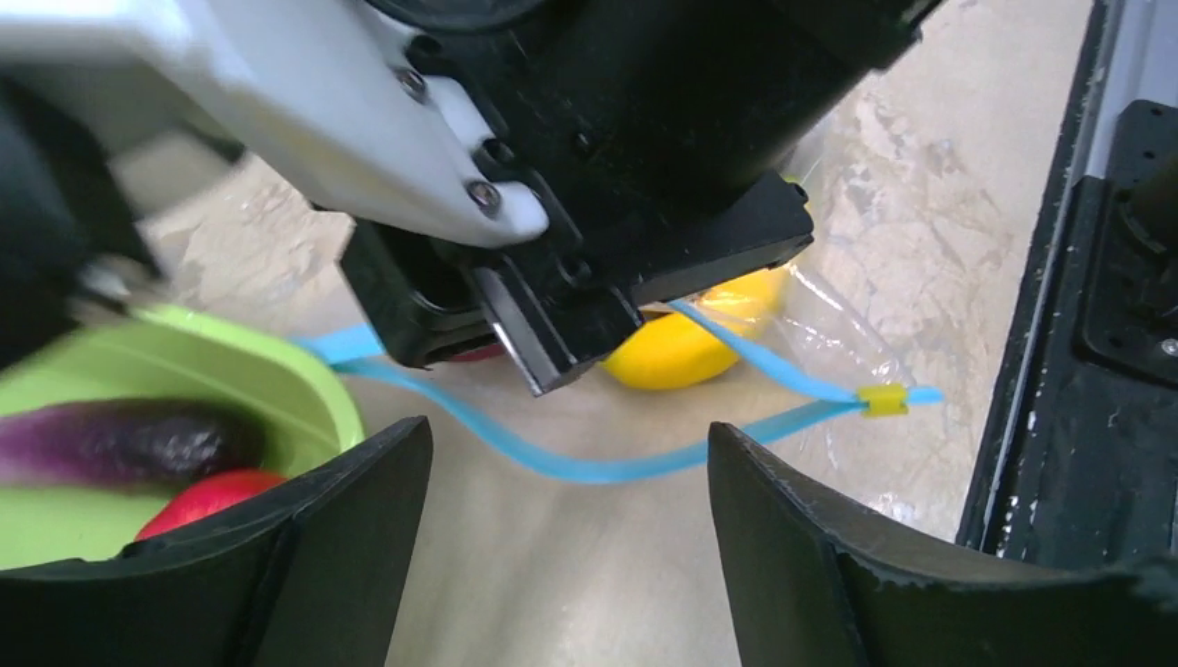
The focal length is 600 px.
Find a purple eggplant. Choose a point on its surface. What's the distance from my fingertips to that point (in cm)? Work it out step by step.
Where the fingertips would meet: at (567, 435), depth ≈ 14.8 cm
Purple eggplant: at (115, 443), depth ≈ 24.5 cm
Ahead = object depth - fingertip depth = 24.5 - 14.8 = 9.7 cm
Right of the fingertips ≈ -19.1 cm
Down from the fingertips ≈ 2.0 cm
Total distance = sqrt(ahead^2 + right^2 + down^2) = sqrt(9.7^2 + (-19.1)^2 + 2.0^2) = 21.5 cm
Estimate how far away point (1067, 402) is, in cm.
28.7
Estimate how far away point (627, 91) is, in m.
0.086
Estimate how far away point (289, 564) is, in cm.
8.0
